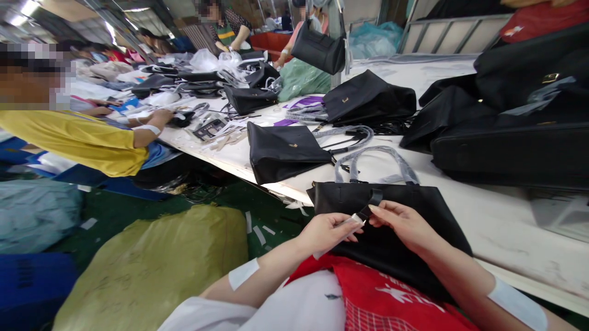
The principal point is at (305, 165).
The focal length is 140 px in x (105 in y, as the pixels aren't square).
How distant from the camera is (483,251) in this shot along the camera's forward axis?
303 mm

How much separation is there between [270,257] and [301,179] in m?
0.280

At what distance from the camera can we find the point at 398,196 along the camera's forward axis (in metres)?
0.331

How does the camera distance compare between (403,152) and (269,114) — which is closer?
(403,152)

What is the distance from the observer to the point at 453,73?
0.814 meters

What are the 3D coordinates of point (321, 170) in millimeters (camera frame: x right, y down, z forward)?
(56, 21, 504)

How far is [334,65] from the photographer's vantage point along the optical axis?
68.3 cm

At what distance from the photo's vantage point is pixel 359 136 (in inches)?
23.94

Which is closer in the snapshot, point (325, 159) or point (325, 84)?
point (325, 159)

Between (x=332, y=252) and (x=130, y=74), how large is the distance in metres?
3.337

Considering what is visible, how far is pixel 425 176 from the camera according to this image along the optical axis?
41.6cm

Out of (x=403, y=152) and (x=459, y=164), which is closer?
(x=459, y=164)

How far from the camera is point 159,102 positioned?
114.4 cm

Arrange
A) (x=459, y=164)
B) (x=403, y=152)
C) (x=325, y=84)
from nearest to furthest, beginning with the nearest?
1. (x=459, y=164)
2. (x=403, y=152)
3. (x=325, y=84)

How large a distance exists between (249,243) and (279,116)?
3.742 ft

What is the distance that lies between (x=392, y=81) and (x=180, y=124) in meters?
1.370

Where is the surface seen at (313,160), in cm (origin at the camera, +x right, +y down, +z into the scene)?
(3.0, -2.1, 46.9)

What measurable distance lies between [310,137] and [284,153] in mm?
214

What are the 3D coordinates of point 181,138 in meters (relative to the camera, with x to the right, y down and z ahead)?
(-0.683, -0.200, 0.795)

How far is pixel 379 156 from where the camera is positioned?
20.41 inches

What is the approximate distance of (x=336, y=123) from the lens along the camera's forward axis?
663 mm

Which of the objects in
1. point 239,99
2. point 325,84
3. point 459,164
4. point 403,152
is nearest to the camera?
point 459,164

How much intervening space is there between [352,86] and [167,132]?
3.533 ft
